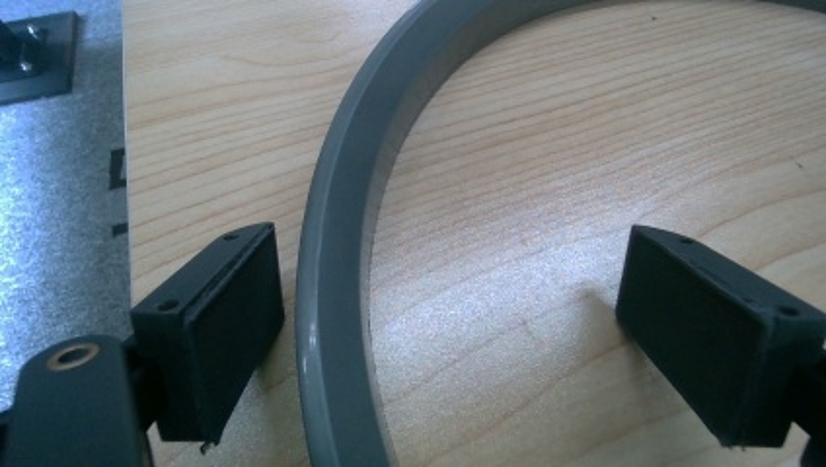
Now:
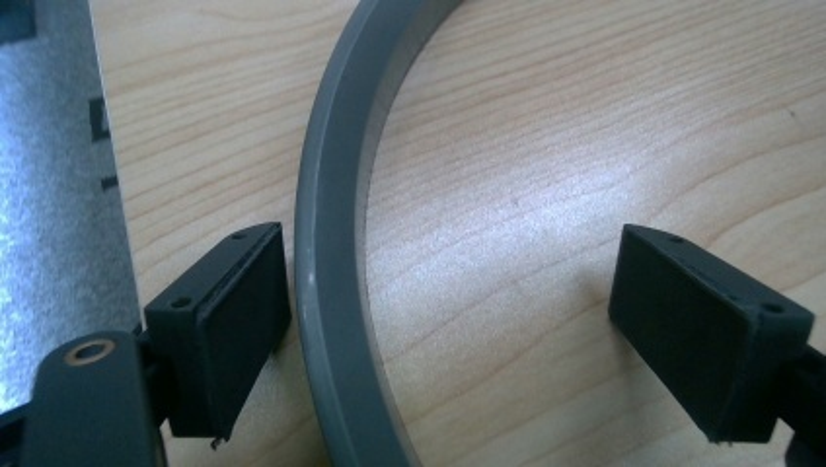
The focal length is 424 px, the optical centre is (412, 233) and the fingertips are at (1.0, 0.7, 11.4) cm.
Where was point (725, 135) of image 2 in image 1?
[734, 183]
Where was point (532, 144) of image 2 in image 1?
[541, 187]
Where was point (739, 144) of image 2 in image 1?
[748, 193]
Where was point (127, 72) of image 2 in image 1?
[150, 108]
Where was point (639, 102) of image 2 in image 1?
[646, 150]
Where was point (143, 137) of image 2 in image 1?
[157, 167]
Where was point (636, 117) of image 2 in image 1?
[643, 164]
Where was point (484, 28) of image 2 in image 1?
[492, 78]
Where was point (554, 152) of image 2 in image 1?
[563, 195]
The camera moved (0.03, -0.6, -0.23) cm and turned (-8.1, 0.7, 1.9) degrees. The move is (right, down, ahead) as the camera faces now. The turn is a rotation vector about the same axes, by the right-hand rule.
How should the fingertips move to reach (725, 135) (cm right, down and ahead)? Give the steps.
Match in image 1: (734, 183)
Lens distortion: small
With the camera's turn undone = (734, 183) rotated by (8.1, -0.7, -1.9) degrees = (732, 111)
Disparity in y = 111 − 135 = -24 px
Pixels from centre = 111 − 233 = -122 px
Depth = (focal length × move down − pixels from centre × move ahead) / disparity = (424 × (-0.6) − (-122) × (-0.23)) / (-24) = (-254.4 − 28.06) / (-24) = -282.46 / (-24) = 11.8 cm
Right of the camera = (x − centre x) × depth / focal length = (725 − 412) × 11.8 / 424 = 8.7 cm
Down from the camera = (y − centre y) × depth / focal length = (135 − 233) × 11.8 / 424 = -2.7 cm
Offset = (right, down, depth) − fingertips = (8.7, -2.7, 11.8) − (1.0, 0.7, 11.4) = (7.7, -3.4, 0.4) cm
Is that point where the fingertips would close? no
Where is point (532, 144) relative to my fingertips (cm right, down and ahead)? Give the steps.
Match in image 1: (541, 187)
Lens distortion: small
With the camera's turn undone = (541, 187) rotated by (8.1, -0.7, -1.9) degrees = (536, 121)
Disparity in y = 121 − 144 = -23 px
Pixels from centre = 121 − 233 = -112 px
Depth = (focal length × move down − pixels from centre × move ahead) / disparity = (424 × (-0.6) − (-112) × (-0.23)) / (-23) = (-254.4 − 25.76) / (-23) = -280.16 / (-23) = 12.2 cm
Right of the camera = (x − centre x) × depth / focal length = (532 − 412) × 12.2 / 424 = 3.5 cm
Down from the camera = (y − centre y) × depth / focal length = (144 − 233) × 12.2 / 424 = -2.6 cm
Offset = (right, down, depth) − fingertips = (3.5, -2.6, 12.2) − (1.0, 0.7, 11.4) = (2.5, -3.3, 0.8) cm
Is that point where the fingertips would close? no
